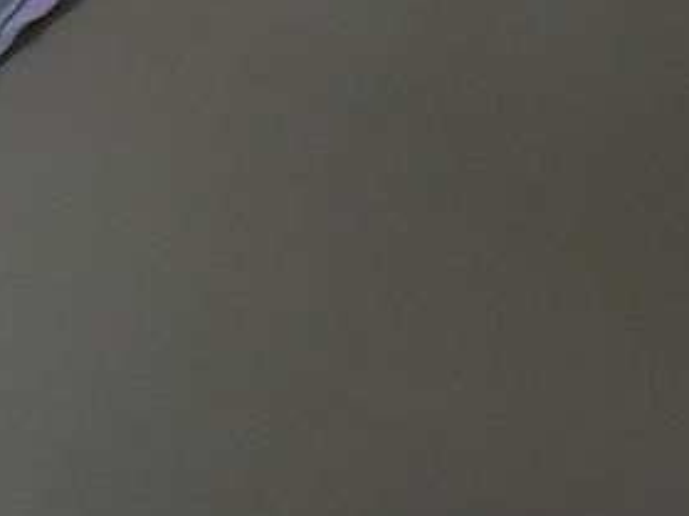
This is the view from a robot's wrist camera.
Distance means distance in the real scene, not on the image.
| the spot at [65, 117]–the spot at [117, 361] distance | 16 cm |
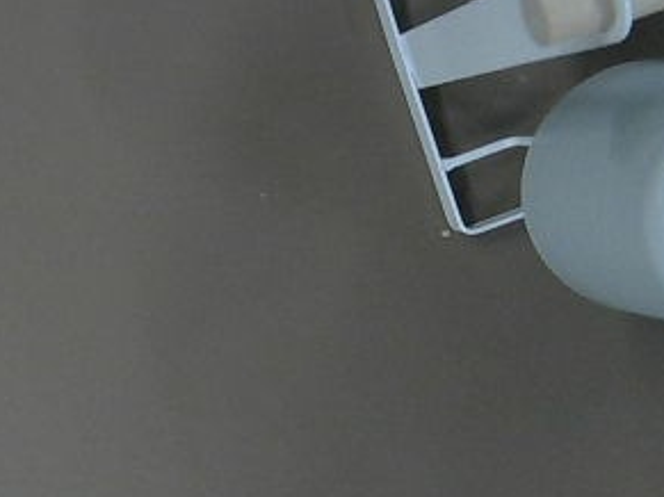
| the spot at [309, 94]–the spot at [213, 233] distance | 6 cm |
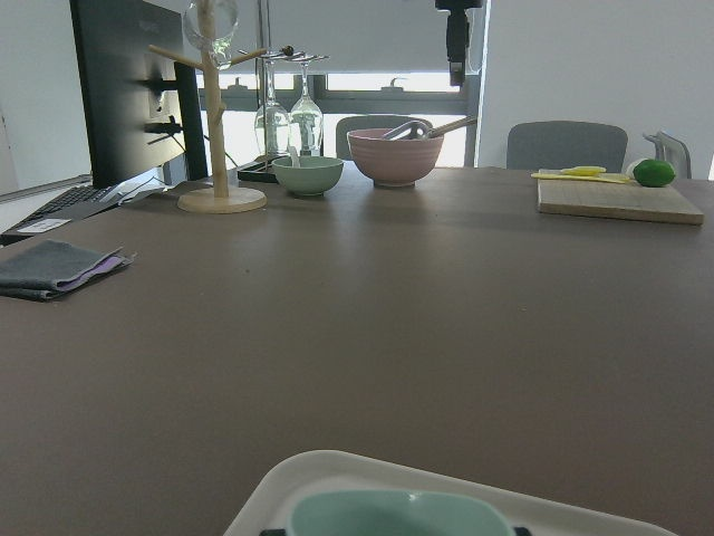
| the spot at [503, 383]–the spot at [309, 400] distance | 14 cm |
